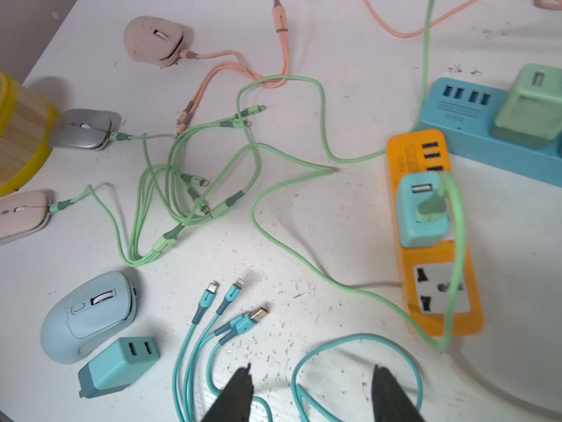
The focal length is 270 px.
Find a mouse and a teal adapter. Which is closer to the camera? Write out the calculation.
Mouse: pixel (95, 310), depth ~ 25.9 cm
Teal adapter: pixel (129, 356), depth ~ 23.2 cm
Depths: 23.2 < 25.9
Closer to the camera: teal adapter
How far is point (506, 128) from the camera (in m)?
0.202
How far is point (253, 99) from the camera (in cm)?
33.4
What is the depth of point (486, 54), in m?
0.277
